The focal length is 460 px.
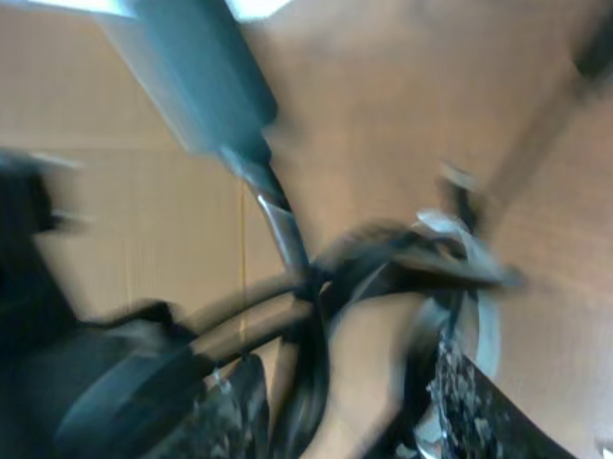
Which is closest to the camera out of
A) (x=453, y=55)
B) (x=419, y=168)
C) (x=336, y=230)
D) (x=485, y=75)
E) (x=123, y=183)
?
(x=485, y=75)

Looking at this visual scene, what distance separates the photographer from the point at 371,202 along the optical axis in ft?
1.74

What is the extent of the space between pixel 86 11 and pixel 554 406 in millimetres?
864

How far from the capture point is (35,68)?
768 millimetres

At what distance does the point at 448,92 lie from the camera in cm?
40.5

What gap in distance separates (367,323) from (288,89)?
0.38 m

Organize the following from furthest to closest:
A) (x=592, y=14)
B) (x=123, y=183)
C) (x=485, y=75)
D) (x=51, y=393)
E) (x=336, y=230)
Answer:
(x=123, y=183)
(x=336, y=230)
(x=485, y=75)
(x=592, y=14)
(x=51, y=393)

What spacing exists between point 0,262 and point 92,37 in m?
0.78

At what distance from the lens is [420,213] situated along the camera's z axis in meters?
0.45

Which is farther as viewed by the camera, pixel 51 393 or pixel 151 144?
pixel 151 144

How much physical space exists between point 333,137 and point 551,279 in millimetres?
344

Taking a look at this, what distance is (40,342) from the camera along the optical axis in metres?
0.14

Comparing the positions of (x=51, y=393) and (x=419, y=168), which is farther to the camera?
(x=419, y=168)

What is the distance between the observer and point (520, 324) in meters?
0.35

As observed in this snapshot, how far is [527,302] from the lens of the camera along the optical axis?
348mm

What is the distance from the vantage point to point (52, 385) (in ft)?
0.37

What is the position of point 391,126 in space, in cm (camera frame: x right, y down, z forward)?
(9.2, -11.1, 48.5)

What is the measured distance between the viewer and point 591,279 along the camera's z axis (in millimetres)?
300

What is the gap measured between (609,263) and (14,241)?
1.055ft

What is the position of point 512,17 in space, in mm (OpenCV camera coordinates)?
(159, -164, 337)

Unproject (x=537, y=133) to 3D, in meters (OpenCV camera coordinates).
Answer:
(0.173, -0.072, 0.327)

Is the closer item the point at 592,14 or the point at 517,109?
the point at 592,14

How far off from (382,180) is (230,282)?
1.742 ft
